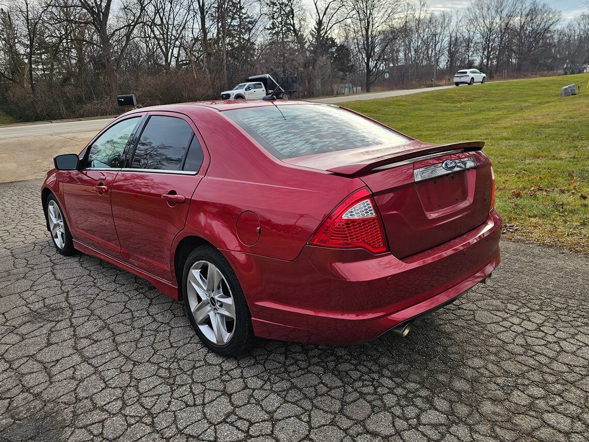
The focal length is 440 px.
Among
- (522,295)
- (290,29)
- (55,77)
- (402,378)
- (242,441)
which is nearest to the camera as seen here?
(242,441)

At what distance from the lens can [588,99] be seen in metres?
19.5

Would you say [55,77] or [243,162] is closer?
[243,162]

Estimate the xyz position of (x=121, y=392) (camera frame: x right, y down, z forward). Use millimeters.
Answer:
(-1032, 1020, 2617)

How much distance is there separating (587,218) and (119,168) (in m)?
5.32

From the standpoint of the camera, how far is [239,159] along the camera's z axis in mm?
2757

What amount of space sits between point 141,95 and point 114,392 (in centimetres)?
3571

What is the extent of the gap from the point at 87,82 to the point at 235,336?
37655 millimetres

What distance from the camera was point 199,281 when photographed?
2.95 m

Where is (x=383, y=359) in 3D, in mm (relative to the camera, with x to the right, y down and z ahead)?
(571, 888, 2826)

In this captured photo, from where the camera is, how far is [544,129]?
42.6 ft

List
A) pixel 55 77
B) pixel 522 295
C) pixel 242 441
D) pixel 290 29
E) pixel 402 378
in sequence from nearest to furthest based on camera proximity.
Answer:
pixel 242 441 < pixel 402 378 < pixel 522 295 < pixel 55 77 < pixel 290 29

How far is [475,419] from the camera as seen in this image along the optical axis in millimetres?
2260

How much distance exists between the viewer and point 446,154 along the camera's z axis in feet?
8.69

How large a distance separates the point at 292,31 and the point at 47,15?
27835mm

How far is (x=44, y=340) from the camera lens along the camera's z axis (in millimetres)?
3251

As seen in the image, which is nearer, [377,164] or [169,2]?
[377,164]

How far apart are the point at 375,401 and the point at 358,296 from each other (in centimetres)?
67

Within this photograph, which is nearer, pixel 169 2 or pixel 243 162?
pixel 243 162

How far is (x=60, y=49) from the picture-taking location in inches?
1362

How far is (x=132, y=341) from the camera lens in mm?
3182

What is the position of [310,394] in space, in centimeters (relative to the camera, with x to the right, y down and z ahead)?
(9, 100, 253)

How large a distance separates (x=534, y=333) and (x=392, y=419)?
1.37m
